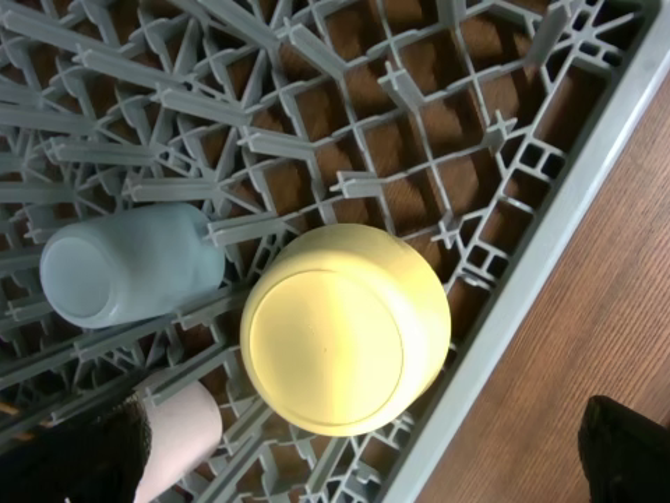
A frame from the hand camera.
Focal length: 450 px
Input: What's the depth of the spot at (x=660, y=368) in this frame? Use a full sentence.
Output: The camera sees the spot at (x=660, y=368) at a depth of 267 mm.
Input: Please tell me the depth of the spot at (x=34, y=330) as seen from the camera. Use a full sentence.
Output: The spot at (x=34, y=330) sits 399 mm from the camera.
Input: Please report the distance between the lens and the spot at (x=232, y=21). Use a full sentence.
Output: The z-distance from the camera to the spot at (x=232, y=21) is 291 mm.
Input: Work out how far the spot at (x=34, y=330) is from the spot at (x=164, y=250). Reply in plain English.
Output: Straight-line distance, the spot at (x=34, y=330) to the spot at (x=164, y=250): 215 mm.
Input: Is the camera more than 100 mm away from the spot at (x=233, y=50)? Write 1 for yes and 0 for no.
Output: 1
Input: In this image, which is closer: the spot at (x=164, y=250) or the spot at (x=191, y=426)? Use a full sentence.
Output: The nearer to the camera, of the spot at (x=164, y=250) and the spot at (x=191, y=426), is the spot at (x=164, y=250).
